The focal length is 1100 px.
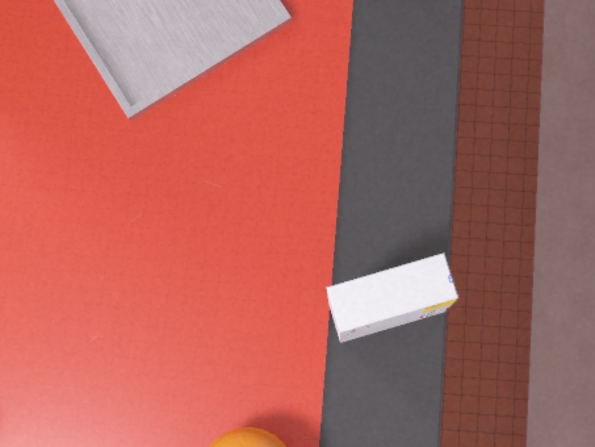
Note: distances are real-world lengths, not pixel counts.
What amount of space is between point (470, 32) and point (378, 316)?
1129 mm

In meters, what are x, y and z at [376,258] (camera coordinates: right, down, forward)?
(0.053, 0.023, 0.735)

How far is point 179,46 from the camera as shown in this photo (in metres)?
0.761

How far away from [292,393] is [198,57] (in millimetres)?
237

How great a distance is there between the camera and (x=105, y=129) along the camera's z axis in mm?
756

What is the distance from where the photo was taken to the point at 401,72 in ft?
2.482

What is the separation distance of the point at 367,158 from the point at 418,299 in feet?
0.468

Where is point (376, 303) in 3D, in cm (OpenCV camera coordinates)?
(4.6, 4.6, 63.7)

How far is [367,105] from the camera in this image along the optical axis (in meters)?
0.753

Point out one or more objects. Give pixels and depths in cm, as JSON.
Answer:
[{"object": "box", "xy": [392, 297], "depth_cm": 63.7}]

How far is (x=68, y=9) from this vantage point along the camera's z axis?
0.761m

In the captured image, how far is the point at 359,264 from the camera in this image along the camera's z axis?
2.410ft

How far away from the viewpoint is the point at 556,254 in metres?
1.448

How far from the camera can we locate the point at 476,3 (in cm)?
169.6
